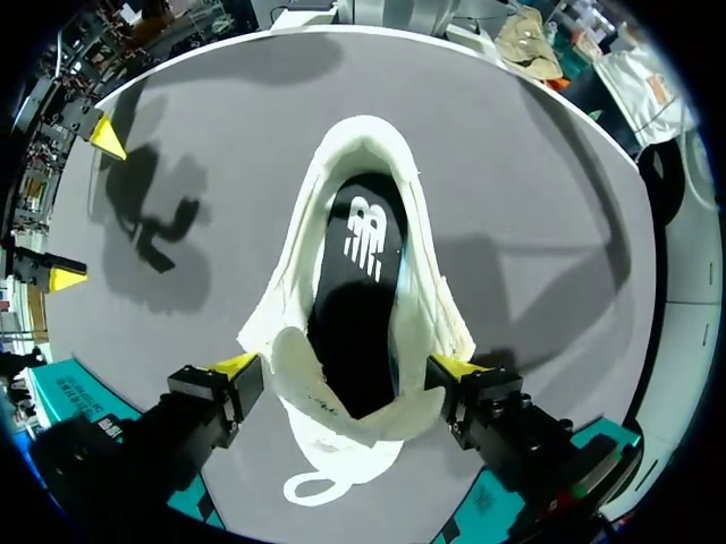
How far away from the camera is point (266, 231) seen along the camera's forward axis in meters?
0.21

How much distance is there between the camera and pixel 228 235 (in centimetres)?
21.3

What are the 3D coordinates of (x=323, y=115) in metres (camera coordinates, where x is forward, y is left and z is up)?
(0.219, 0.034, 0.170)

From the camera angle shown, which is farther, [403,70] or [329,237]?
[403,70]

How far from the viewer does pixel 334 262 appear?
0.576 ft

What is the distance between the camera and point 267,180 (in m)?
0.21

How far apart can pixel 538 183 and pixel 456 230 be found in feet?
0.50

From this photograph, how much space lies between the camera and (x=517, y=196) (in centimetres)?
22.1

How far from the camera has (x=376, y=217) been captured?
0.17 metres

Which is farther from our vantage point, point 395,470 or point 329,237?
point 395,470

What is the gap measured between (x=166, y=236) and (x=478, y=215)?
1.124 feet

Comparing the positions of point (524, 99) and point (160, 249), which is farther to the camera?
point (524, 99)

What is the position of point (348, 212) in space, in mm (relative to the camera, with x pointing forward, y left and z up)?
(171, 4, 43)

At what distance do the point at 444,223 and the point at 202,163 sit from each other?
0.27 metres

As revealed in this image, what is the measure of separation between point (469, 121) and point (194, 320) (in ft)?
1.26

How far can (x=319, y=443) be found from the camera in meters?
0.15

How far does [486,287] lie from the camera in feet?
0.71
